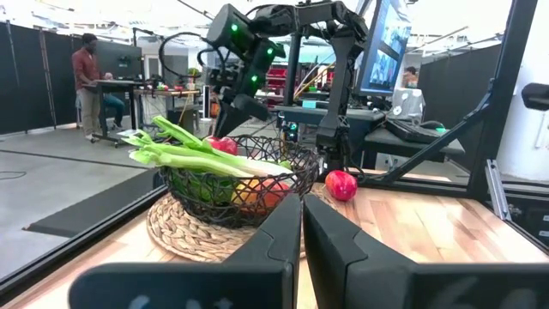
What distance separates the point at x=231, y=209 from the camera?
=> About 40.9 centimeters.
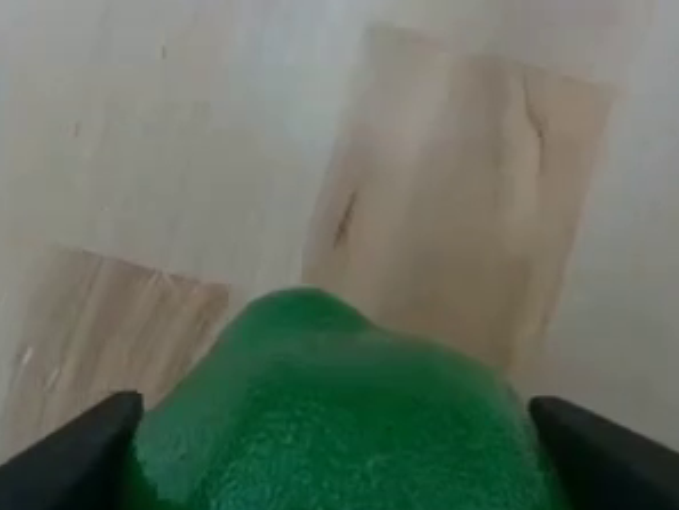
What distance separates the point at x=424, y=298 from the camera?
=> About 15.2 centimeters.
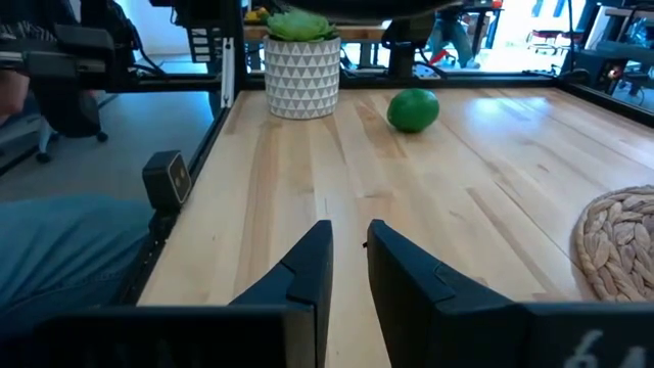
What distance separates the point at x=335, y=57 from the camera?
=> About 56.6 centimeters.
